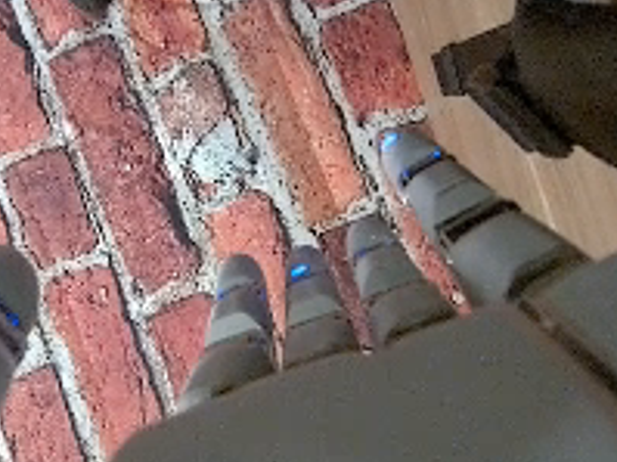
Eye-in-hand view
point [500, 13] or point [261, 7] nearer to camera
Return JSON.
Answer: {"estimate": "point [500, 13]"}
Estimate the distance between the camera and point [578, 41]. (in centimetres) Round it. Return JSON.
Answer: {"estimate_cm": 15}
What's the range from the camera to point [373, 72] in centimetres? Round it. Return JSON.
Answer: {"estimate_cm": 53}
Could you check which is nearer to the camera, point [578, 203] or point [20, 234]? Return JSON.
Answer: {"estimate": "point [578, 203]"}
Give me the direct distance from point [243, 72] to point [500, 13]. (in centimetres) Round it. Return JSON.
Answer: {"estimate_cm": 24}
